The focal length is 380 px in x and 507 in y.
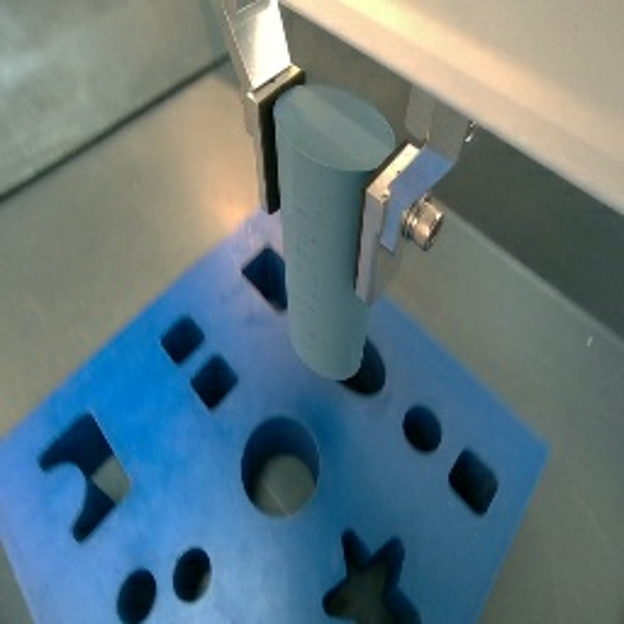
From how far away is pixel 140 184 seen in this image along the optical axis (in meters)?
0.387

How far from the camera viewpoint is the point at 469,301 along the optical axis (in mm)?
323

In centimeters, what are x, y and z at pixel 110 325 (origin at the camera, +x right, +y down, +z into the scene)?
(-15.9, 0.8, 31.0)

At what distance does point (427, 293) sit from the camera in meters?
0.326

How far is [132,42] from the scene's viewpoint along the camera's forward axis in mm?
433

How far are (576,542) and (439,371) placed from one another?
0.397 ft

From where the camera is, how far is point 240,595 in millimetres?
181

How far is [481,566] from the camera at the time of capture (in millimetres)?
188

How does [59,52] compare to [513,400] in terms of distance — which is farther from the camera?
[59,52]

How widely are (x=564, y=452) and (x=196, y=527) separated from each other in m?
0.249

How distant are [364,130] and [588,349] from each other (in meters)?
0.285

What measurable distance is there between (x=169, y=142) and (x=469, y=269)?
326 mm

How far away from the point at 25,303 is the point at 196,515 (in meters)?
0.233

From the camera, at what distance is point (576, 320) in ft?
1.031

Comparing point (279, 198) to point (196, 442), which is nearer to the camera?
point (279, 198)

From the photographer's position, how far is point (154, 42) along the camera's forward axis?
445 millimetres

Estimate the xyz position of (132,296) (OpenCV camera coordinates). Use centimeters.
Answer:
(-14.7, -1.0, 32.3)

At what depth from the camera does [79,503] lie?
19.9cm

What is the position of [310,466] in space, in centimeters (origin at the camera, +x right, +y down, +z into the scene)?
(0.4, 7.5, 24.6)

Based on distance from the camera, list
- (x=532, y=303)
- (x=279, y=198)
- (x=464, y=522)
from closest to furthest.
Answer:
1. (x=279, y=198)
2. (x=464, y=522)
3. (x=532, y=303)

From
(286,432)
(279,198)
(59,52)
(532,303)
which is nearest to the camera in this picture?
(279,198)

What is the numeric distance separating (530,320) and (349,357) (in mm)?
224

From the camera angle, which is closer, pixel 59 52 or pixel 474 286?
pixel 474 286
